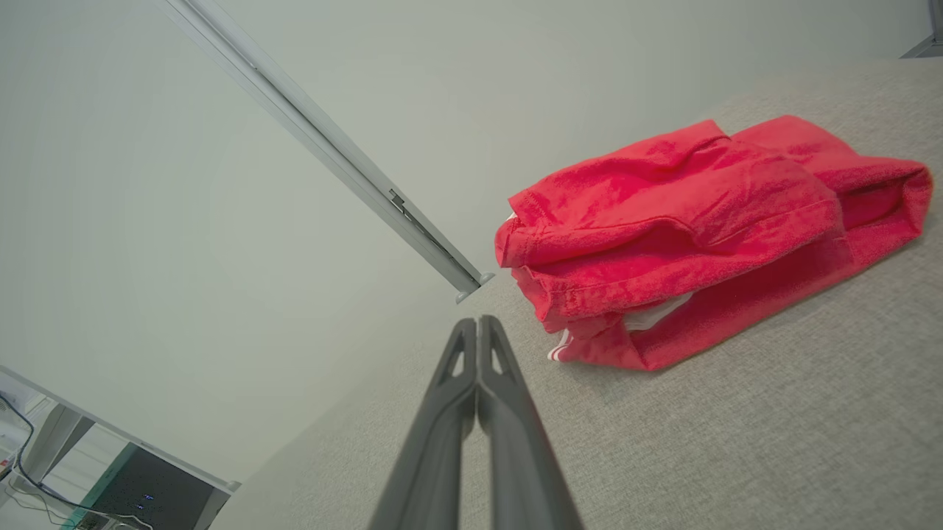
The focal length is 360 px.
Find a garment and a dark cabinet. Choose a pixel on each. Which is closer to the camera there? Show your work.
Garment: pixel (700, 227), depth ≈ 17.0 cm
Dark cabinet: pixel (155, 492), depth ≈ 164.4 cm
Compare the depths: 17.0 < 164.4
Closer to the camera: garment
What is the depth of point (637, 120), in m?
0.666
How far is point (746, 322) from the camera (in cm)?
18.4
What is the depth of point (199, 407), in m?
0.944
